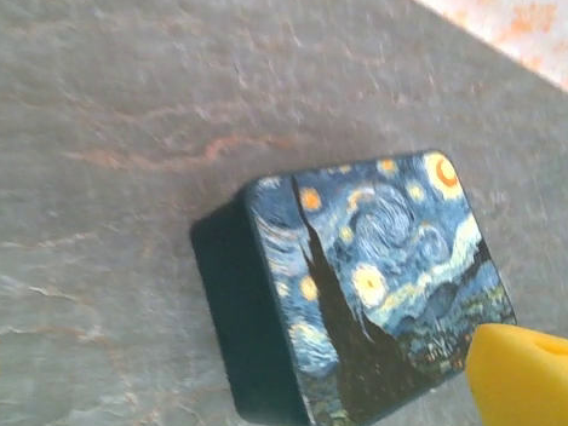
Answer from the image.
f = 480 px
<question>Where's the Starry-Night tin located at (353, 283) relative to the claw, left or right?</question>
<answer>right</answer>
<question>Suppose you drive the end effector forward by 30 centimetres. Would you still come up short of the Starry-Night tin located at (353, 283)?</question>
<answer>nope</answer>
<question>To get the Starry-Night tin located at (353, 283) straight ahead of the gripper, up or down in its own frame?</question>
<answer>down</answer>
